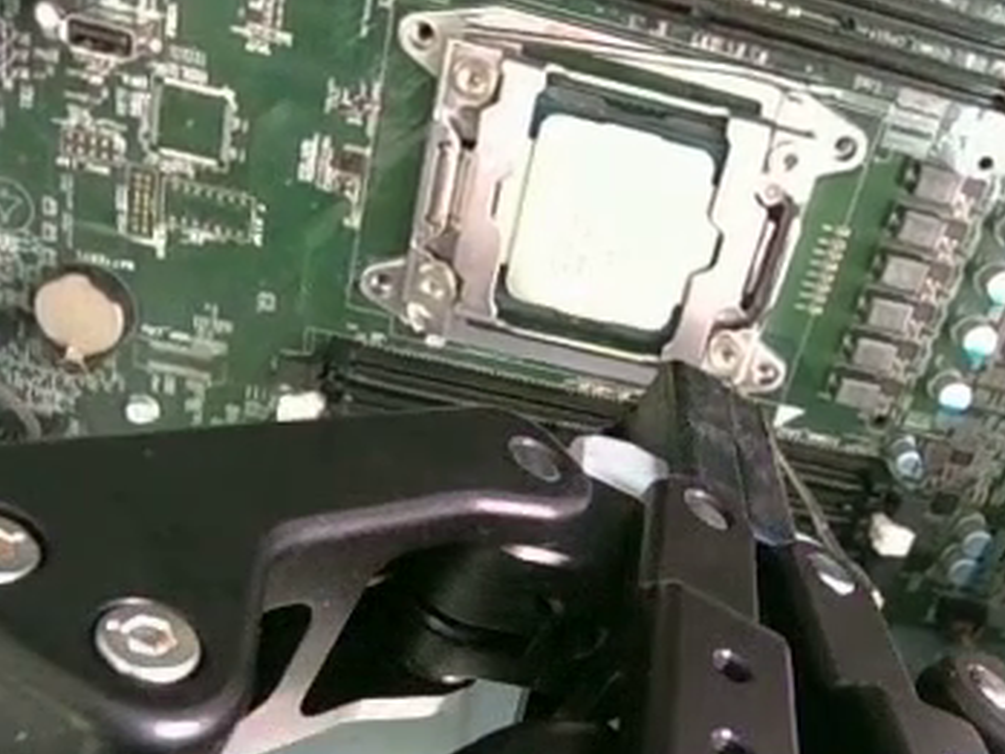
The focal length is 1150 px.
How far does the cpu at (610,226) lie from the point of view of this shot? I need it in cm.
The cpu at (610,226) has a depth from the camera of 25.1 cm.
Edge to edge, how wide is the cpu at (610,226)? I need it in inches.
A grasp on the cpu at (610,226) requires a jaw opening of about 1.7 in.
